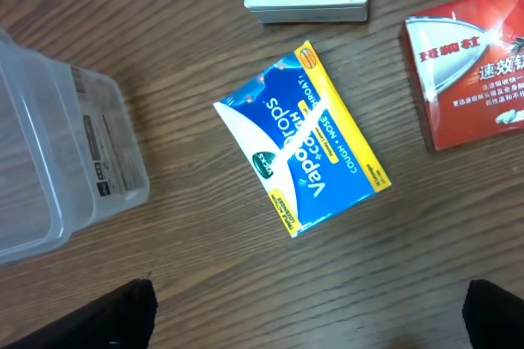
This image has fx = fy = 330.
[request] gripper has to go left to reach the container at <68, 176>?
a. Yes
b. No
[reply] a. Yes
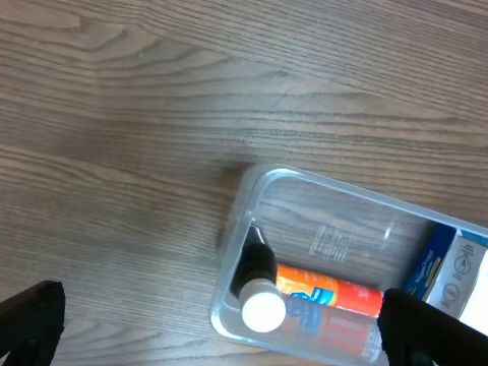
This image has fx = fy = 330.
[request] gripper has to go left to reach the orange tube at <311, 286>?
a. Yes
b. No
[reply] b. No
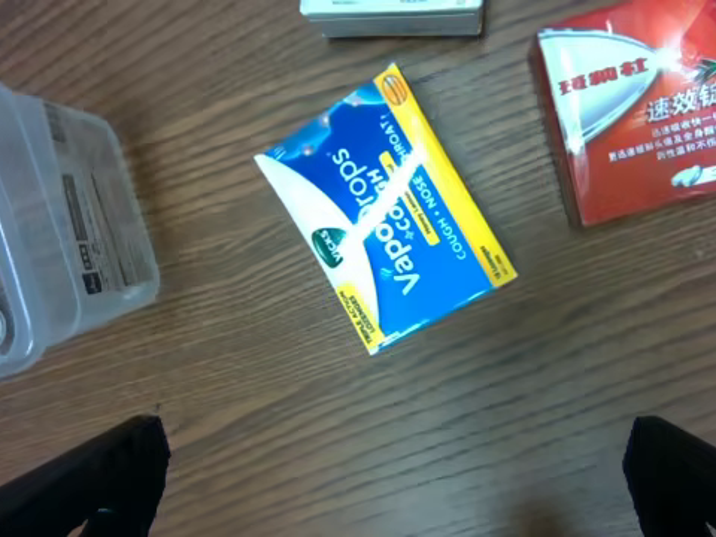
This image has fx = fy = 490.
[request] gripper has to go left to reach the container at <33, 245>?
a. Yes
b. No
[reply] a. Yes
